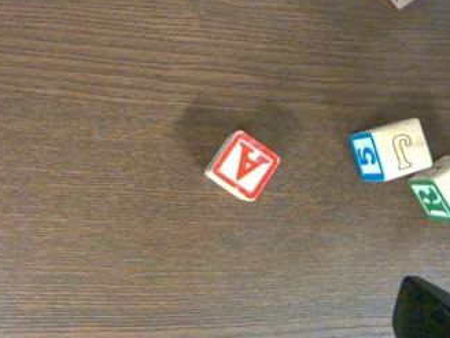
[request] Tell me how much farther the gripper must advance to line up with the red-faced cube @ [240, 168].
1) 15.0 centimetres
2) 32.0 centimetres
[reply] 1
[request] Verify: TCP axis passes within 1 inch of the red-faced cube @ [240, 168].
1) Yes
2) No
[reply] 2
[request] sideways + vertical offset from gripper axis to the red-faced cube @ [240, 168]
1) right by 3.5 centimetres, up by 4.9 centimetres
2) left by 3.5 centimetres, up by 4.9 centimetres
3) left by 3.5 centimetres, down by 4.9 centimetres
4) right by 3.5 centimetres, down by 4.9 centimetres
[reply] 4
